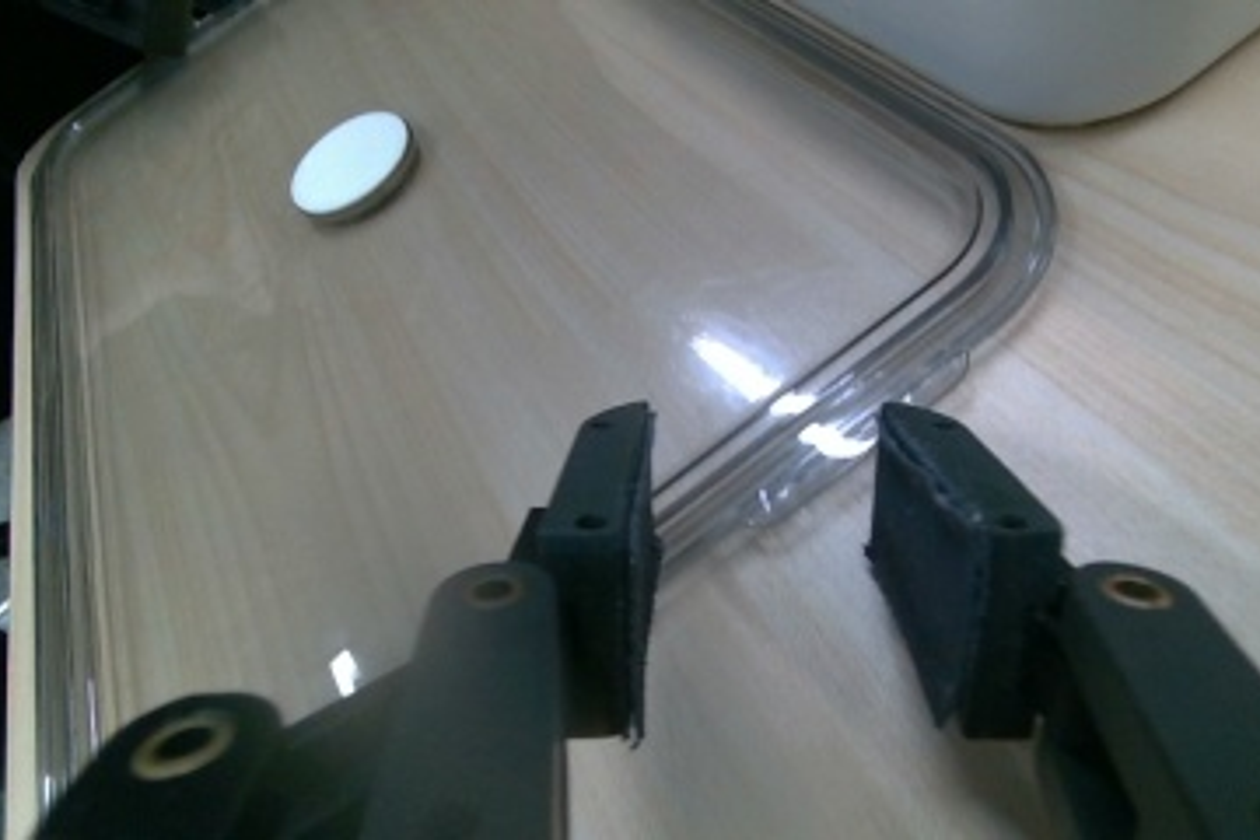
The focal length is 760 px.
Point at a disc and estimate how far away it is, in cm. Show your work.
Location: (355, 166)
Opposite edges: (307, 215), (401, 121)
Size in the image = √((401 - 307)² + (215 - 121)²) = 133 px
Physical size ≈ 3.5 cm
Distance from the camera = focal length · physical size / size in the image = 760 · 3.5 / 133 = 20.0 cm
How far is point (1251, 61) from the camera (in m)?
0.129
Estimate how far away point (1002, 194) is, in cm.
13.0
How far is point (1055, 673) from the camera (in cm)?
6.6
